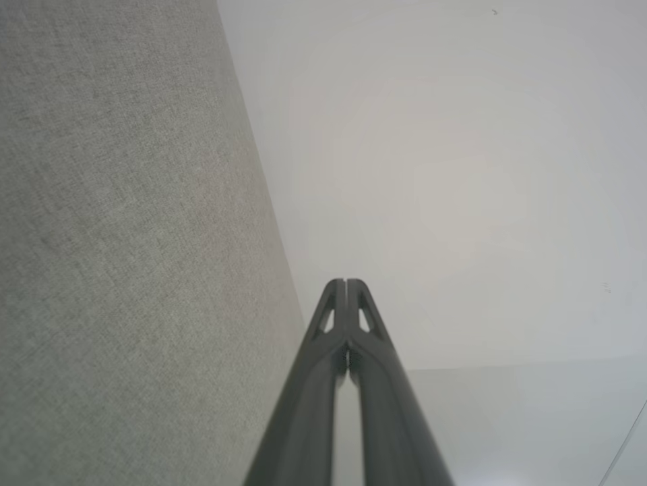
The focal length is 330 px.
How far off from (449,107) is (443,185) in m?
0.127

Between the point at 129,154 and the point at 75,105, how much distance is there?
1.38 inches

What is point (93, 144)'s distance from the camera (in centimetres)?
16.6

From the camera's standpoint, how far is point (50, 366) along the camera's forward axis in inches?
5.53

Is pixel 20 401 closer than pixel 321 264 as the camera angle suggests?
Yes

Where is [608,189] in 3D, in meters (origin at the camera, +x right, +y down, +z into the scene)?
(0.434, -0.082, 0.454)

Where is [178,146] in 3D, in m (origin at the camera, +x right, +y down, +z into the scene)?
(-0.102, -0.068, 0.234)

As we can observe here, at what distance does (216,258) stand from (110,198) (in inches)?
4.01

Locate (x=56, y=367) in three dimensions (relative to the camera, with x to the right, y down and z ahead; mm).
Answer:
(-113, 53, 143)

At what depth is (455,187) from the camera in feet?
1.753

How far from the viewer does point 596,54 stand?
382mm

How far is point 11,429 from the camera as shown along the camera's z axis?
12.7 centimetres

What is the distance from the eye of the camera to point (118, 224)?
0.583 ft

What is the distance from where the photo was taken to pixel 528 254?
55.2cm

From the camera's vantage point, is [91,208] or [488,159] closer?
[91,208]

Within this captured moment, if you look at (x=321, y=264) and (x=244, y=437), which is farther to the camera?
(x=321, y=264)

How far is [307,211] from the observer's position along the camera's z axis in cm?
64.0

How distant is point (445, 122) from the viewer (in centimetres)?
48.3

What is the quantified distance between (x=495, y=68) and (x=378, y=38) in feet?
0.552

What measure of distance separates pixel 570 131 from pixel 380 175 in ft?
0.950

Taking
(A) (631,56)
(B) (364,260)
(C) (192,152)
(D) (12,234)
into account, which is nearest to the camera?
(D) (12,234)

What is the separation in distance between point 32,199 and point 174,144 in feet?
0.351

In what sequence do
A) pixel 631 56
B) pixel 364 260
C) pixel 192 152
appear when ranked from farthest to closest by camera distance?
pixel 364 260
pixel 631 56
pixel 192 152
